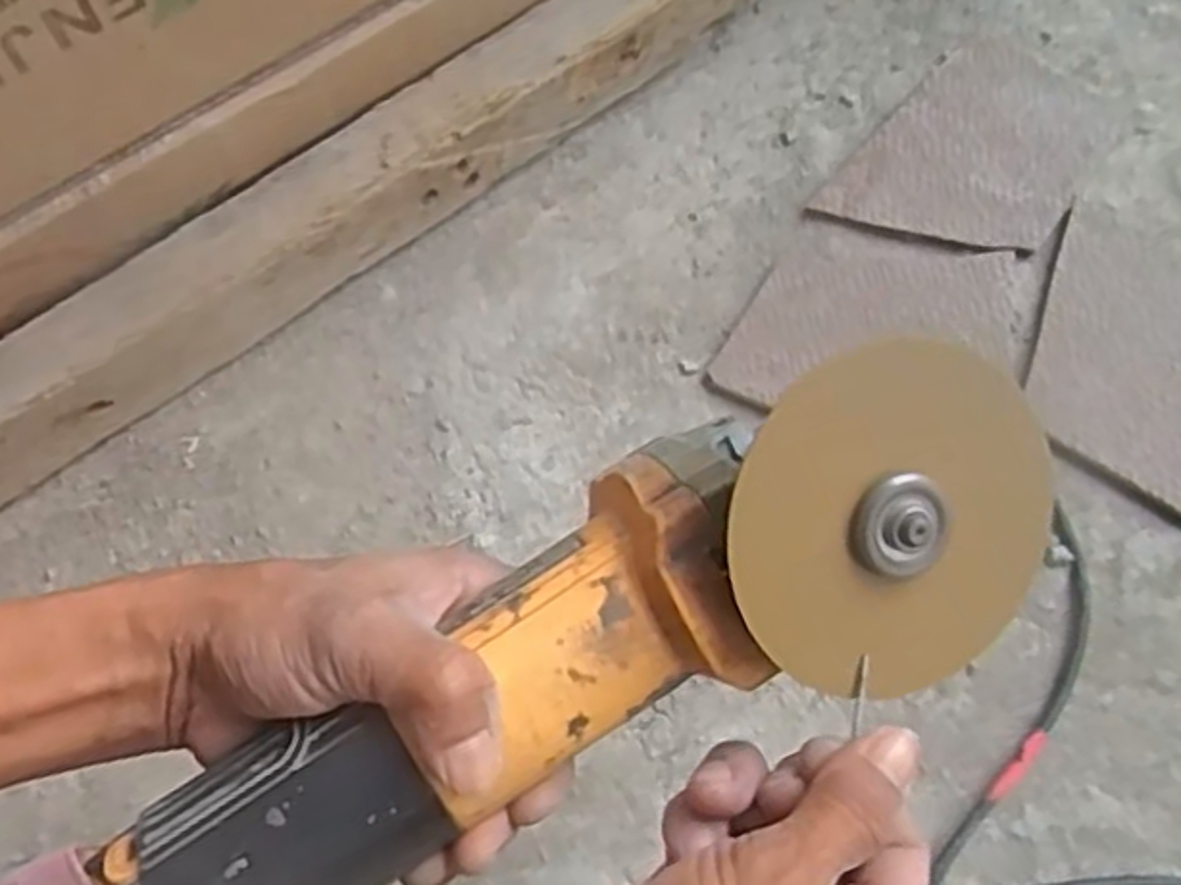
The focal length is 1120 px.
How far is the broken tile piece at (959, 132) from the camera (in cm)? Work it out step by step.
Endpoints: (1023, 49), (893, 231)
Physical span ≈ 12.8 cm
Apparent span = √((1023 − 893)² + (231 − 49)²) = 224 px
Distance = focal length × physical span ÷ apparent span = 1120 × 12.8 ÷ 224 = 64.0 cm
